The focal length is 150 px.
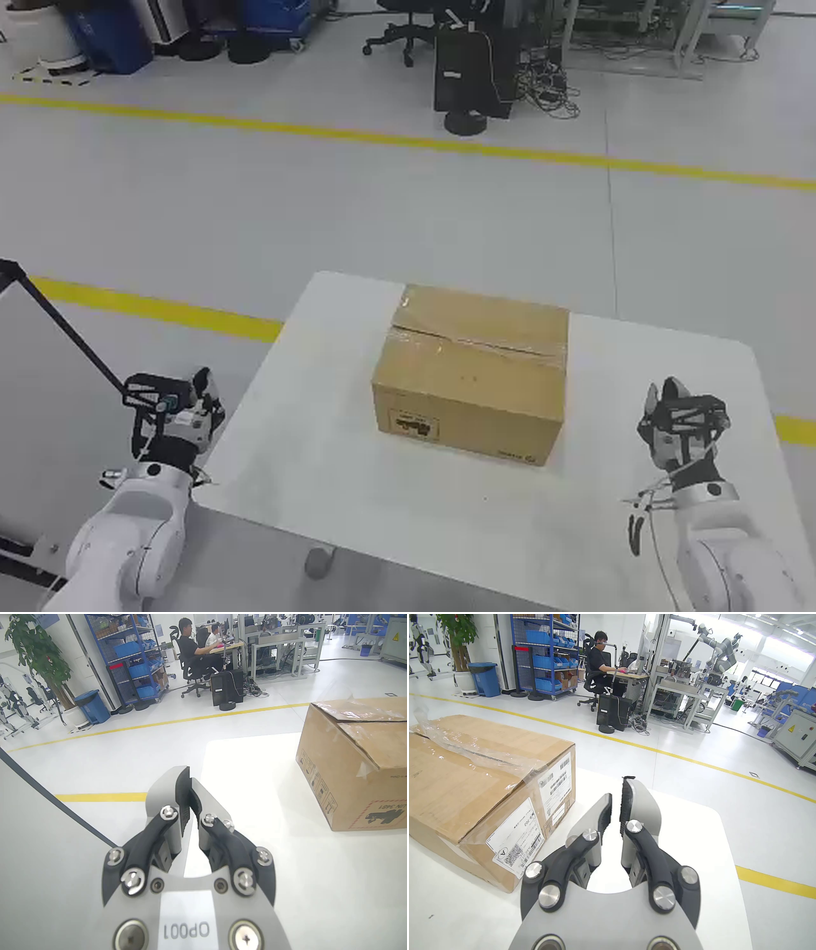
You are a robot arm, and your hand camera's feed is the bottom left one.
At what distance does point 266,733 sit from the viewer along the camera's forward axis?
1680 mm

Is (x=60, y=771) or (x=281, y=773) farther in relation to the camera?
(x=60, y=771)

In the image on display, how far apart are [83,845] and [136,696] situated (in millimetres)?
3340

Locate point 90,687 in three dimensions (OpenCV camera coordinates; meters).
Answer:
(-1.937, -1.722, 2.731)

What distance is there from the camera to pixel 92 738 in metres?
2.486

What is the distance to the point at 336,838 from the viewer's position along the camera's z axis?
0.270 meters

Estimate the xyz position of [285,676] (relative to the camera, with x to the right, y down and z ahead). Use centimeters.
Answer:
(185.2, -207.0, 291.8)

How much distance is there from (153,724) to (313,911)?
2.557m

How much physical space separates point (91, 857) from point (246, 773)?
0.527 m

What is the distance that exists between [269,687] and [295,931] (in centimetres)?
329.2

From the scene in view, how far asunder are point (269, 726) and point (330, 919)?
1900 millimetres

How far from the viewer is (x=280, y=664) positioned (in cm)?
317.6

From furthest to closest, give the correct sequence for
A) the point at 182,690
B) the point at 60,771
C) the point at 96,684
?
the point at 182,690, the point at 96,684, the point at 60,771

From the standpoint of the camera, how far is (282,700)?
217.8cm

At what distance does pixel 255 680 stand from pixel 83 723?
358.8cm

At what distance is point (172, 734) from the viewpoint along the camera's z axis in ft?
6.755

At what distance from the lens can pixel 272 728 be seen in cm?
171.6

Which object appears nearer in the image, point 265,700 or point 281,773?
point 281,773

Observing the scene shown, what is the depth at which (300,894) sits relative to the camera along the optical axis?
0.745ft

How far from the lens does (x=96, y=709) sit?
276.3 centimetres

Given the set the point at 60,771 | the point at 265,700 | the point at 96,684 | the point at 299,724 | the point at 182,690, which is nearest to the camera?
the point at 299,724

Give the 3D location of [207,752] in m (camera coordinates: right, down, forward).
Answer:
(0.052, -0.098, 0.561)

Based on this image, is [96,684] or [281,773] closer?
[281,773]
